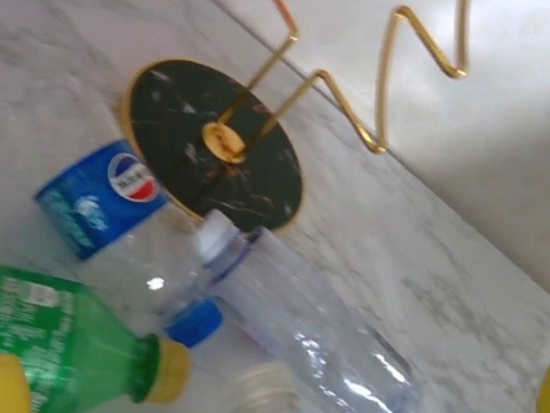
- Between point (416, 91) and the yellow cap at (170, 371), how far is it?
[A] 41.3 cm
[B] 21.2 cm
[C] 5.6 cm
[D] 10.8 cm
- [A] 41.3 cm
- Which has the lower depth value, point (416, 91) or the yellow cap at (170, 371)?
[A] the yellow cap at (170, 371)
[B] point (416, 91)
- [A] the yellow cap at (170, 371)
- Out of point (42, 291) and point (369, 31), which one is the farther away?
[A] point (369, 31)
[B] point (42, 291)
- [A] point (369, 31)
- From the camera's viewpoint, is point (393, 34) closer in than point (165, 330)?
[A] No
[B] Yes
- [A] No
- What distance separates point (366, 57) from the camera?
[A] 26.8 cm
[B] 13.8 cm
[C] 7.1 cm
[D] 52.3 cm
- [D] 52.3 cm
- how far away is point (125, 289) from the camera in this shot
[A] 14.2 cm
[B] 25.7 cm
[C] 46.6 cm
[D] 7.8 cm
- [B] 25.7 cm
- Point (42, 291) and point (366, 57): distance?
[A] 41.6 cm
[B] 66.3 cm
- [A] 41.6 cm
